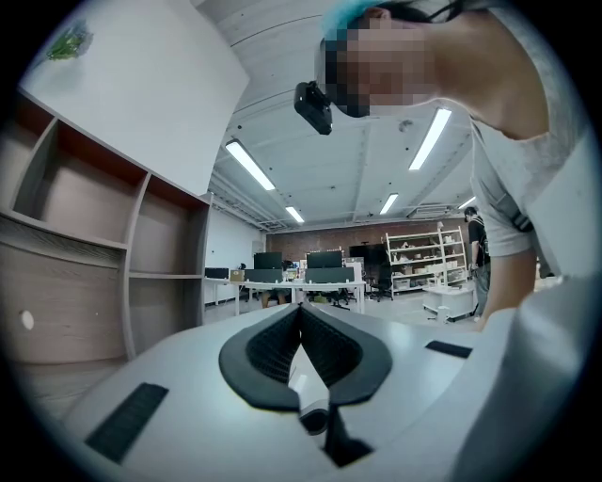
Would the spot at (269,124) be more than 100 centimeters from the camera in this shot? Yes
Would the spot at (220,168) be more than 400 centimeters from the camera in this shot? No
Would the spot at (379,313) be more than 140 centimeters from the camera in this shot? Yes
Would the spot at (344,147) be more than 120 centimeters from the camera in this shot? Yes
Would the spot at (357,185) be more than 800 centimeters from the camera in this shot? No
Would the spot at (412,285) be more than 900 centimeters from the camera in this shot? No
